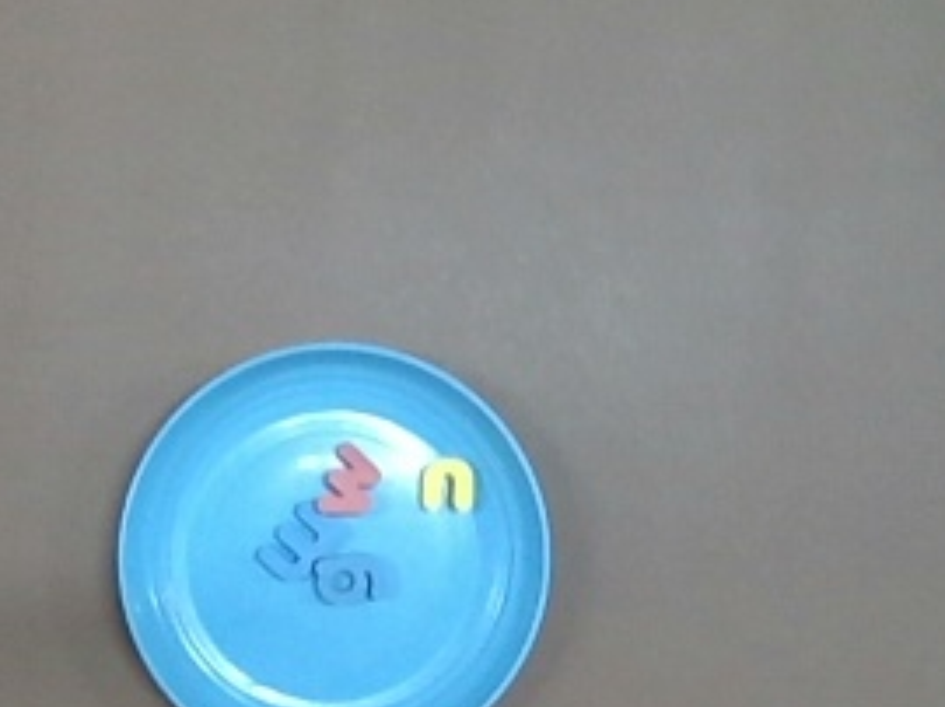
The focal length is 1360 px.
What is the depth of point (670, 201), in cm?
62.7
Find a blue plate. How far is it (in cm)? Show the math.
Location: (330, 533)
Endpoints: (120, 558), (547, 558)
Apparent size = 547 - 120 = 427 px
Physical size ~ 19.6 cm
Depth = focal length * physical size / apparent size = 1360 * 19.6 / 427 = 62.4 cm
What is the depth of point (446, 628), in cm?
64.0
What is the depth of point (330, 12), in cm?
62.3
